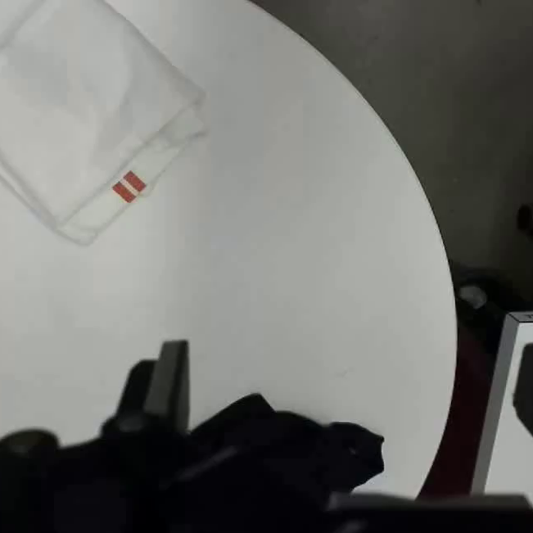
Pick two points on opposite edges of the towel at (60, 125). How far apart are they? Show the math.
Actual span ≈ 18.3 cm
Edges: (5, 181), (147, 39)
Span in the image = √((147 - 5)² + (181 - 39)²) = 201 px
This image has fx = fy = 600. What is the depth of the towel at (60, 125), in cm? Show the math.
Distance = focal length · actual span / span in the image = 600 · 18.3 / 201 = 54.6 cm
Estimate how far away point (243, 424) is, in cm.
64.9
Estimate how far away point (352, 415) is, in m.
0.679
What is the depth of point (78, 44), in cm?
51.8
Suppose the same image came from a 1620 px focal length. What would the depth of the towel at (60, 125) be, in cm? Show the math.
Distance = focal length · actual span / span in the image = 1620 · 18.3 / 201 = 147.5 cm
